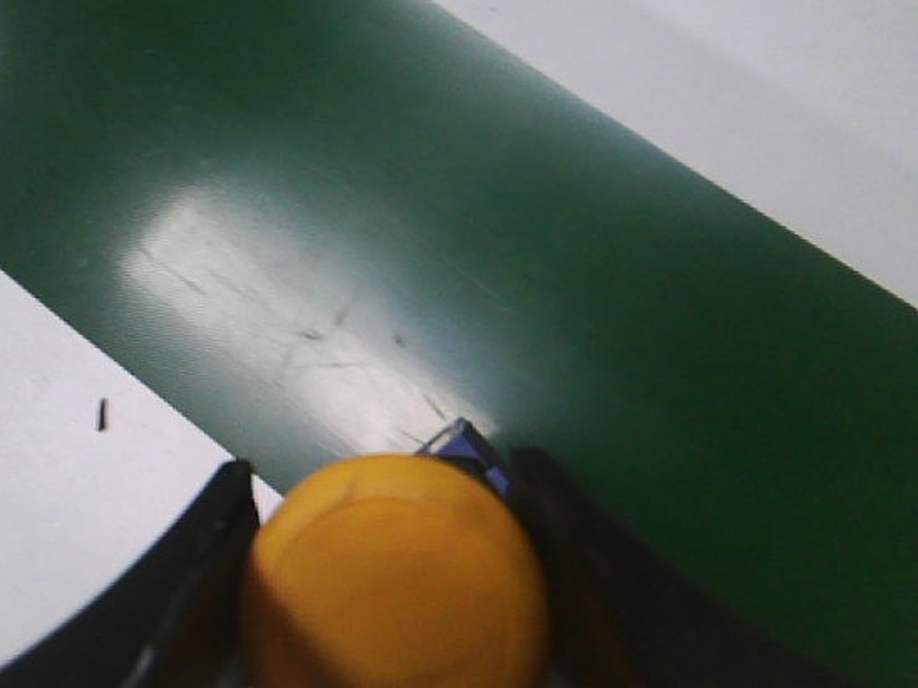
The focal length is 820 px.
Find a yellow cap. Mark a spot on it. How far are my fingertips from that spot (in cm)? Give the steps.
Where the fingertips would meet: pixel (398, 521), depth ~ 11.7 cm
Yellow cap: pixel (394, 591), depth ~ 9.0 cm
Ahead = object depth - fingertip depth = 9.0 - 11.7 = -2.7 cm
Right of the fingertips ~ -0.1 cm
Down from the fingertips ~ 0.0 cm
Straight-line distance = sqrt(ahead**2 + right**2 + down**2) = sqrt((-2.7)**2 + (-0.1)**2 + 0.0**2) = 2.7 cm
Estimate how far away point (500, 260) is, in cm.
24.4
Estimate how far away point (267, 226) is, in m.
0.254
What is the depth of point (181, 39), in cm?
27.0
